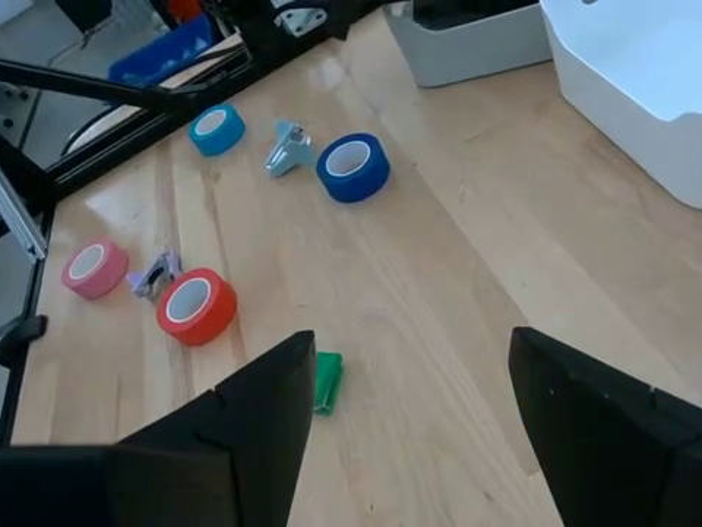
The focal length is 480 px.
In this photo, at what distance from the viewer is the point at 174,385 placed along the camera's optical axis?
0.374 metres

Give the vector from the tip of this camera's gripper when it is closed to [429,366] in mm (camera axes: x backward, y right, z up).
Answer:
(-187, 35, -45)

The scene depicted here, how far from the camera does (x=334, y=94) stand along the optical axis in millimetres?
532

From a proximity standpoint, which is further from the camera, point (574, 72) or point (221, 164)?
point (221, 164)

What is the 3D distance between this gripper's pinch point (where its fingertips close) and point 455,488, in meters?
0.177

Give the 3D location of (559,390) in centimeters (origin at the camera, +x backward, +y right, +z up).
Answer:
(-8.2, 3.7, -2.2)

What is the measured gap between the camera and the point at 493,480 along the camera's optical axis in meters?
0.243

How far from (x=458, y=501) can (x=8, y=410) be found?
42.0 centimetres

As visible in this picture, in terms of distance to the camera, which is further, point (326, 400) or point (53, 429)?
point (53, 429)

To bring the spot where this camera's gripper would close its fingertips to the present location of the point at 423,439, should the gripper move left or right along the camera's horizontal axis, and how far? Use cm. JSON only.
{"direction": "right", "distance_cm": 2.8}

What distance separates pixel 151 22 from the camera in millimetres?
2952

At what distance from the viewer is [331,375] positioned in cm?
30.5

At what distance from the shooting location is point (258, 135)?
21.45 inches

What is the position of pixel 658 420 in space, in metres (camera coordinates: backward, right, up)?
(-0.062, 0.042, -0.021)

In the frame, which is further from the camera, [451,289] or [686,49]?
[686,49]

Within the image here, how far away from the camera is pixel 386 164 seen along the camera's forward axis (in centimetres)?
41.0

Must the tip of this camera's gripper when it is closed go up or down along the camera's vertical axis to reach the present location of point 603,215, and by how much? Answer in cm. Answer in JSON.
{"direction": "up", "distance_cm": 5.0}

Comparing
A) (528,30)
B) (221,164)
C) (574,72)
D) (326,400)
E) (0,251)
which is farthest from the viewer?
(0,251)

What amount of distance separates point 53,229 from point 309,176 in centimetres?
37.9

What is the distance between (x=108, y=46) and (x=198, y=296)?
13.442 feet

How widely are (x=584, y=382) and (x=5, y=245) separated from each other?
2.476ft

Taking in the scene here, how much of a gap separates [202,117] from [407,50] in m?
0.265

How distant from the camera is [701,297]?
9.91 inches

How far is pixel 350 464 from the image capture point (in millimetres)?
280

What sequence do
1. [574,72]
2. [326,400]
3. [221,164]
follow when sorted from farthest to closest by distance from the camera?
1. [221,164]
2. [574,72]
3. [326,400]

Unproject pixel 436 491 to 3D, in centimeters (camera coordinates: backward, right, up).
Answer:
(-25.1, 4.6, -12.2)

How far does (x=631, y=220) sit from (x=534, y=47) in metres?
0.195
